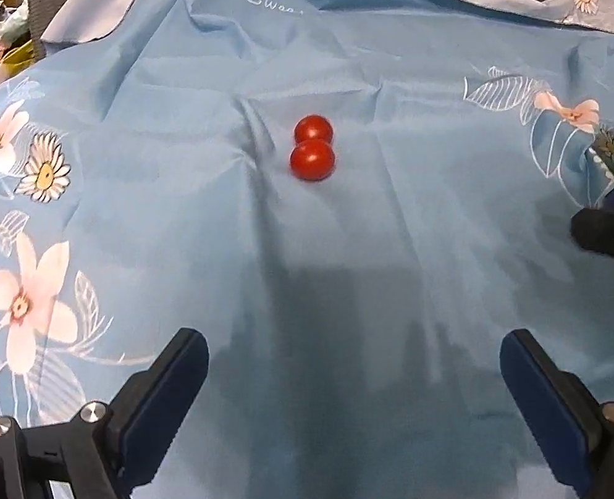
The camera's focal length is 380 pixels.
- Is the surface at 287,462 less than 300 millimeters away from where the picture was taken? True or false?
- true
- Depth estimate for the surface at 206,455, please.
- 150 millimeters
- In this picture, how far from the camera is the surface at 351,289?
- 206 millimeters
- Identify whichever of the surface at 301,422 and the surface at 248,152 lies farther from the camera.
- the surface at 248,152
- Distance of the surface at 503,60 from the lens?
- 380 millimeters
- Tell me the distance between the camera and the surface at 315,466.
- 147 millimeters
- Let me check the distance from the surface at 301,422 to the surface at 248,152.
- 155 millimeters
- What's the straight distance from the surface at 287,462 over to the surface at 315,466?
- 12 millimeters
